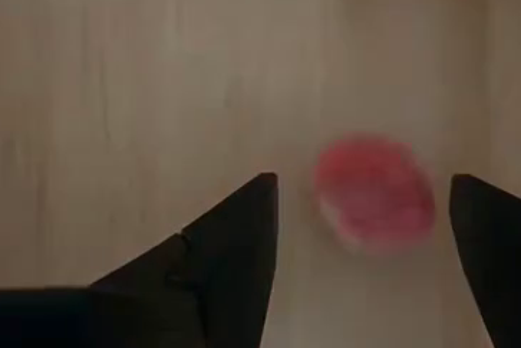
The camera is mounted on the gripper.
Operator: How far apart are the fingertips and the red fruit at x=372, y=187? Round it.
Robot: Around 2cm to the red fruit at x=372, y=187.
